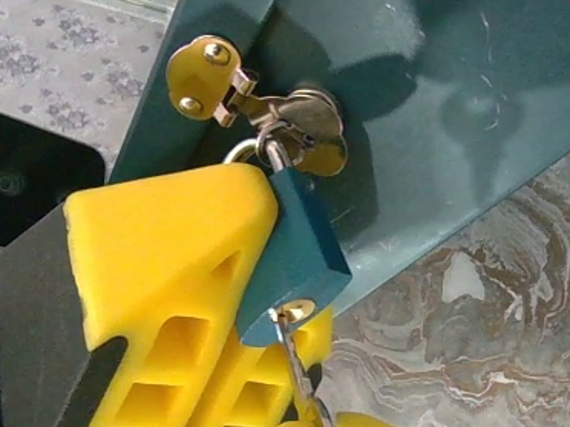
Is the spot at x=271, y=16 less than 20 centimeters away from where the picture was taken? -> Yep
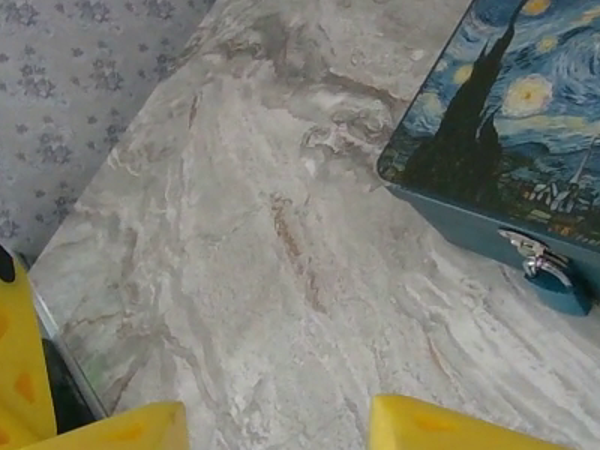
Is the spot at x=203, y=108 less than 100 centimeters away from where the picture was taken? -> Yep
